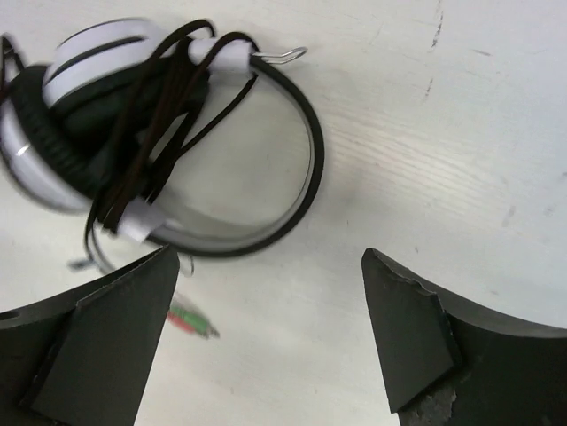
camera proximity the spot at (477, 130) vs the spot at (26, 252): The spot at (477, 130)
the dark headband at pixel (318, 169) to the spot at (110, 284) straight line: 178 mm
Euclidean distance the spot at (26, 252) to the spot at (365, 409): 336 mm
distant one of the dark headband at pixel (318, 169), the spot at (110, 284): The dark headband at pixel (318, 169)
